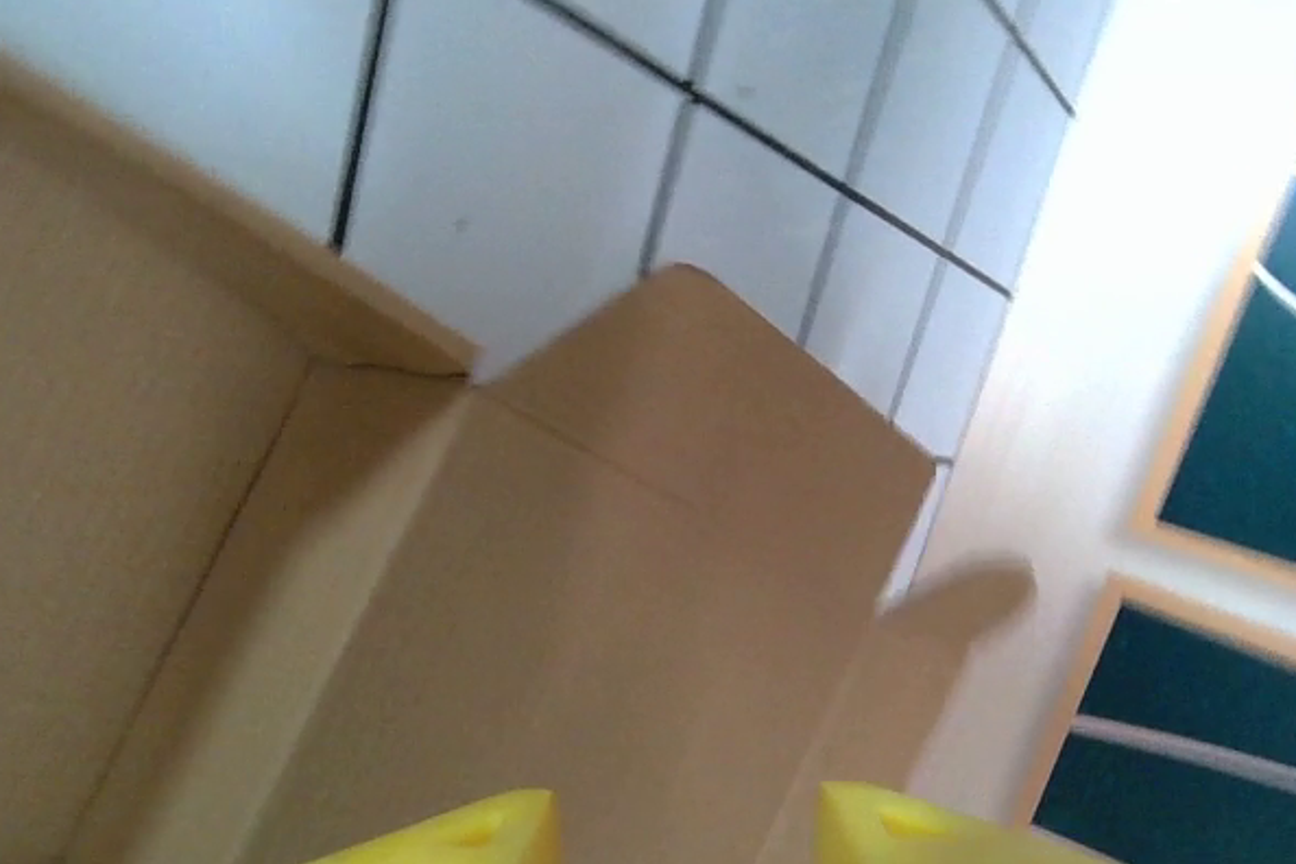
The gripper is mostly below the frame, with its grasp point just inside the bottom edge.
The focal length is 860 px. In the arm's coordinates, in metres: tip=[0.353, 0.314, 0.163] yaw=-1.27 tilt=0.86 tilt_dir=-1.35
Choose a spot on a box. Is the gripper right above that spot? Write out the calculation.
Box: pixel (657, 638)
Going straight down, the gripper lands at: (139, 453)
Gap right in the picture ≈ 0.071 m
Gap up in the picture ≈ -0.051 m
Picture right, in the arm's axes = (cos(yaw), sin(yaw)) = (cos(-1.27), sin(-1.27)) = (0.296, -0.955)
Picture up, in the arm's axes = (-sin(yaw), cos(yaw)) = (0.955, 0.296)
Move = gap right * picture right + gap up * picture up = 0.071 * (0.296, -0.955) + (-0.051) * (0.955, 0.296) = (-0.028, -0.083) m
Target = tip + move = (0.353, 0.314) + (-0.028, -0.083) = (0.325, 0.231) m
Length of the move = sqrt((-0.028)^2 + (-0.083)^2) = 0.088 m
Lined up (within 0.02 m)? 0.088 >= 0.02, so no
